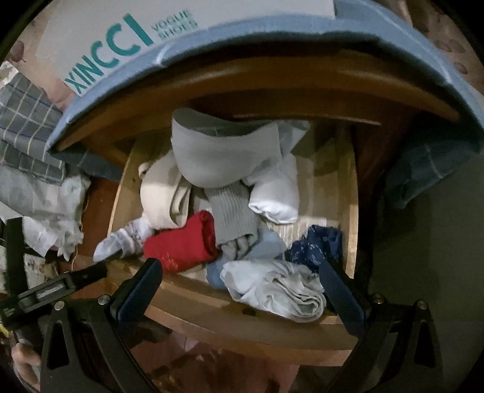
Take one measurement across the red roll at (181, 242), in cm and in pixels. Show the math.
Physical size ~ 5.2 cm
Edges: (175, 229), (194, 266)
Size in pixels = sqrt((194 - 175)**2 + (266 - 229)**2) = 42 px
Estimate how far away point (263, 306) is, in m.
0.144
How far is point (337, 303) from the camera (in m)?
0.077
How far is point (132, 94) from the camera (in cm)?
9.1
